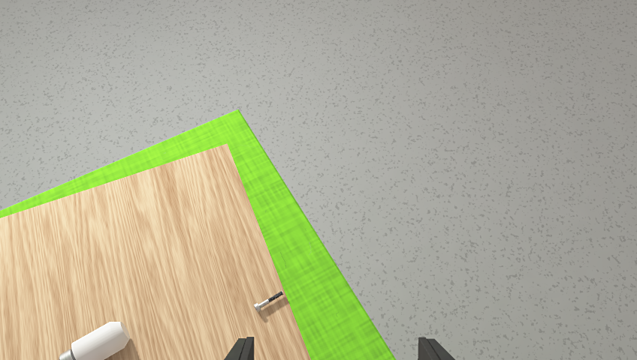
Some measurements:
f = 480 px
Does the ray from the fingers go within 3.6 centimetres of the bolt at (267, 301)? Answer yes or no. no
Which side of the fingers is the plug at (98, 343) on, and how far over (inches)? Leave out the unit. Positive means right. -6.9
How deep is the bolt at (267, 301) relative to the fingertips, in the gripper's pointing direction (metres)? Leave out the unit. 0.255
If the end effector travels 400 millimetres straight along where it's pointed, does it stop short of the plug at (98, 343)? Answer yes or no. no
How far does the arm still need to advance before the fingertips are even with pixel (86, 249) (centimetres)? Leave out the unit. 29.7
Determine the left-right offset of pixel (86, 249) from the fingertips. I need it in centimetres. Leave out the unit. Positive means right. -21.7
